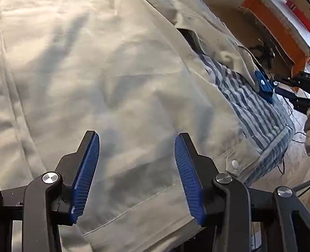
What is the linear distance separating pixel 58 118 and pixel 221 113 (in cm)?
24.4

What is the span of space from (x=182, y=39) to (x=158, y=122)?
0.192 metres

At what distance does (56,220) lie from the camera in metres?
0.069

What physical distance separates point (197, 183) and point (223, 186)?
1.1cm

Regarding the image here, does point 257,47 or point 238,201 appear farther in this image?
point 257,47

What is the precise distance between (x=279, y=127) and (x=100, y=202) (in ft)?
1.280

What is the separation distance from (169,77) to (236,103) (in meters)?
0.151

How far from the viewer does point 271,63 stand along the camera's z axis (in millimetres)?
1433

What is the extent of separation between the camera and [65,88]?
0.774ft

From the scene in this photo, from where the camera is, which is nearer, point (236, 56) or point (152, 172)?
point (152, 172)

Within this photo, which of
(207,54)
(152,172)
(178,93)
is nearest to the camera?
(152,172)

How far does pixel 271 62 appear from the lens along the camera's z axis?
1428 mm

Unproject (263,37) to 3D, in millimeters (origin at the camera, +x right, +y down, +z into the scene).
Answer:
(1005, -741, 1633)

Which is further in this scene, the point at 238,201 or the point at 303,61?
the point at 303,61

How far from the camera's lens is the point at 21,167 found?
175 mm

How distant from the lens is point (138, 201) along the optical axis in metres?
0.223

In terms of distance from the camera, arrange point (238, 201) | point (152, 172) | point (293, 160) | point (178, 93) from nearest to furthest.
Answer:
point (238, 201), point (152, 172), point (178, 93), point (293, 160)

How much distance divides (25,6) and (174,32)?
0.275m

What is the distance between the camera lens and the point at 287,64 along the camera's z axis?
153.9 cm

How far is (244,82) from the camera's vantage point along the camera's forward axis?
43.6 cm

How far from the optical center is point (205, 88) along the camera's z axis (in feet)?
1.159

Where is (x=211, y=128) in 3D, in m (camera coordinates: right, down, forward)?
(0.084, 0.005, 0.315)

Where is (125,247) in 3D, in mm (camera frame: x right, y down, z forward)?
(-26, 126, 192)
